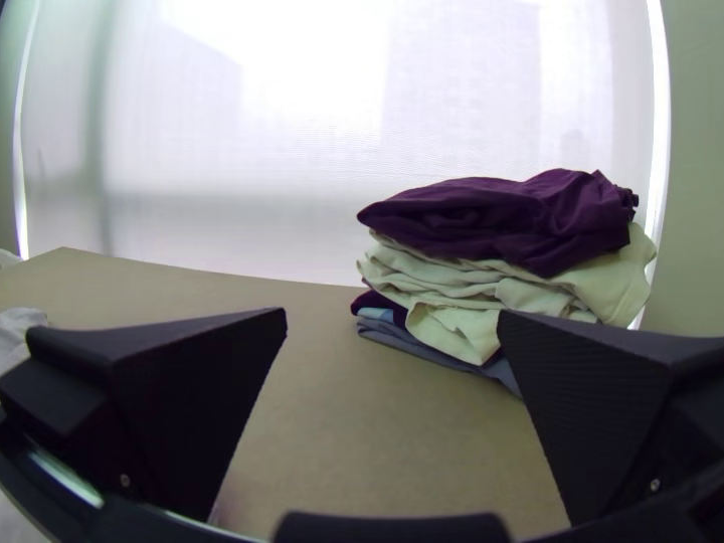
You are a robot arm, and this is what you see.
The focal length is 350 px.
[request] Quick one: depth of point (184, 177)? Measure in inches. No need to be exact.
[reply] 26 in
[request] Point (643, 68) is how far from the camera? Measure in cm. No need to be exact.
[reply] 44 cm
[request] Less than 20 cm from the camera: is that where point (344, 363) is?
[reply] no
